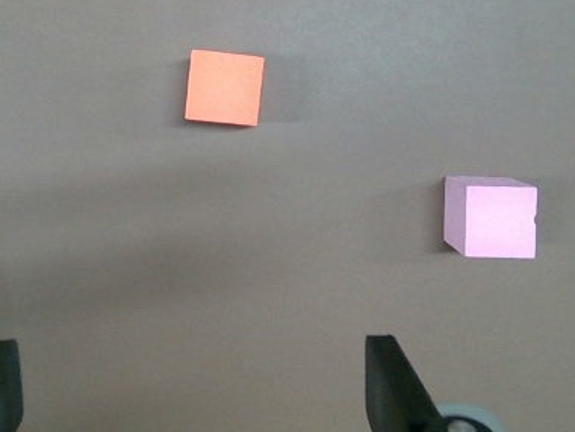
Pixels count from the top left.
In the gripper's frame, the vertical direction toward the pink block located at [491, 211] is down.
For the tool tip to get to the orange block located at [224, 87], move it 0.7 cm to the right, 5.8 cm up and 34.2 cm forward.
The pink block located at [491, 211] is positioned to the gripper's right.
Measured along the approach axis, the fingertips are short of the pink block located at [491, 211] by 32.4 cm.
